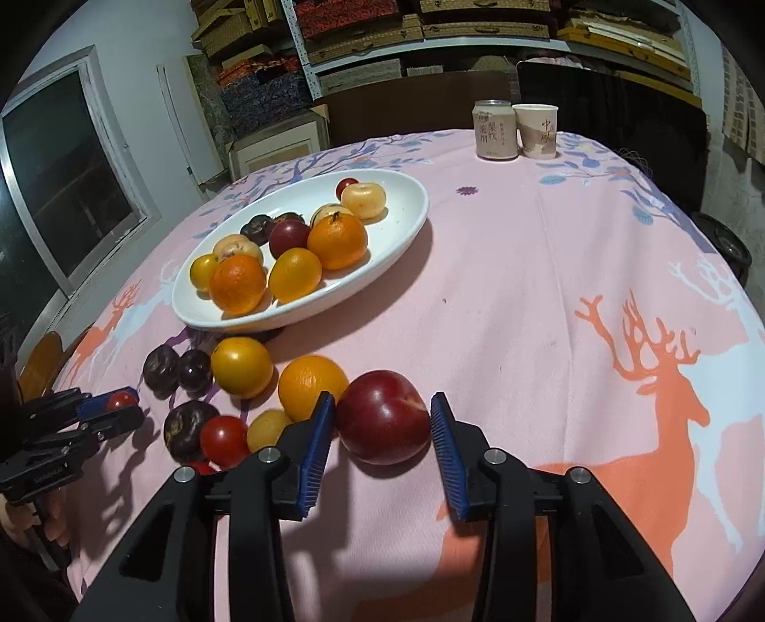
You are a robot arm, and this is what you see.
Rotate this picture by 180°. Which side is the paper cup seen at <538, 131> on relative to the big red plum seen at <383, 416>, right or left?
Answer: left
Reading the picture as a north-up map, is the big red plum seen at <383, 416> further south than the can seen at <496, 129>?
Answer: yes
If you edit the photo so the big red plum seen at <383, 416> and the paper cup seen at <538, 131> trade places, would the paper cup seen at <538, 131> then be on the right or left of the big red plum seen at <383, 416>?
Answer: left
Does the big red plum seen at <383, 416> miss out on being the less distant of it and the paper cup seen at <538, 131> from the lens?
Answer: no
With image rows numbered from the top starting at zero, is the row number of the big red plum seen at <383, 416> larger than that of the paper cup seen at <538, 131>?
Answer: yes
